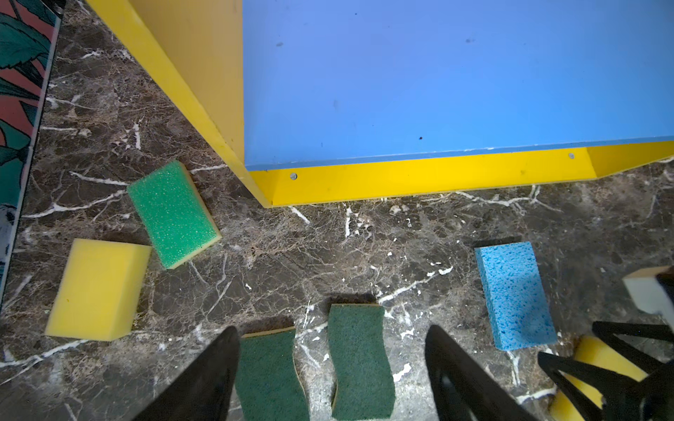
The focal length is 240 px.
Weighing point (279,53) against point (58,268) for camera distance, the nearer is point (279,53).
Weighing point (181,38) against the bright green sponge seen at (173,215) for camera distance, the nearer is point (181,38).
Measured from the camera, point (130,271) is 275 mm away.
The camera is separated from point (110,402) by 268 mm.
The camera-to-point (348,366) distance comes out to 270 mm.
